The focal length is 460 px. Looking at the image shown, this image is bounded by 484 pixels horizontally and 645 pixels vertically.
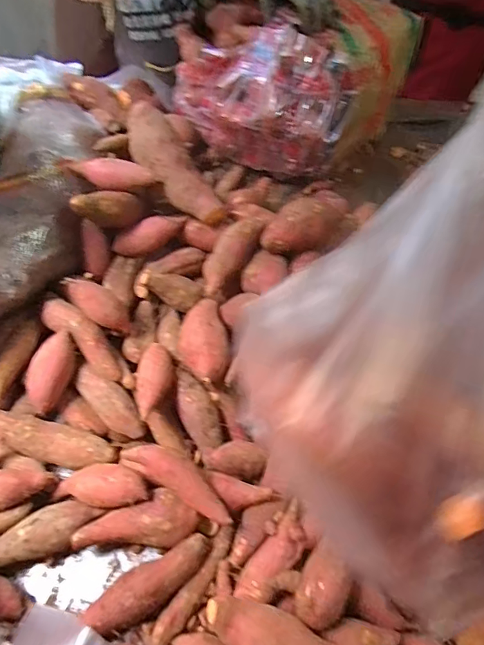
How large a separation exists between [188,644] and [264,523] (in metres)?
0.152

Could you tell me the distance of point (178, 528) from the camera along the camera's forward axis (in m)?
0.571

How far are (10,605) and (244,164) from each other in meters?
0.918

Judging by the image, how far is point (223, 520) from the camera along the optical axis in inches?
22.29

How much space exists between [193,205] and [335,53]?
0.425 m

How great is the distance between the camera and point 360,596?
1.758ft

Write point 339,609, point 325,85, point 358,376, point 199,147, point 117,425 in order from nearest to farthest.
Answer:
point 358,376 → point 339,609 → point 117,425 → point 325,85 → point 199,147

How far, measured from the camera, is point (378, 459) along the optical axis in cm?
26.9

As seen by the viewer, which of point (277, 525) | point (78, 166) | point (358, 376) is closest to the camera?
point (358, 376)

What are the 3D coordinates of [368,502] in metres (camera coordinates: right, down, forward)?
(0.077, 0.110, 0.281)

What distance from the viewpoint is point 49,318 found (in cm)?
67.7

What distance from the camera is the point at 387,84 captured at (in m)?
0.972

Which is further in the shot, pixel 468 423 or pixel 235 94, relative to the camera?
pixel 235 94

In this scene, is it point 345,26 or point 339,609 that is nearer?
point 339,609

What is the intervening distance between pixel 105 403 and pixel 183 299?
0.202 m

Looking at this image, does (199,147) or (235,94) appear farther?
(199,147)

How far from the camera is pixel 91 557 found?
0.597 m

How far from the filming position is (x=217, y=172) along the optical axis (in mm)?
1101

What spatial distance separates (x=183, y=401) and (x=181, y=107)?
74.8 cm

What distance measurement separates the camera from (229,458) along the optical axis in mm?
613

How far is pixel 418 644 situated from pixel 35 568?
0.463 meters

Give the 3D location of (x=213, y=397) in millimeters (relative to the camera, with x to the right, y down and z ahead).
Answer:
(-41, 108, 667)

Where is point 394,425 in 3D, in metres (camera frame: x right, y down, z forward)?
(0.087, 0.058, 0.263)
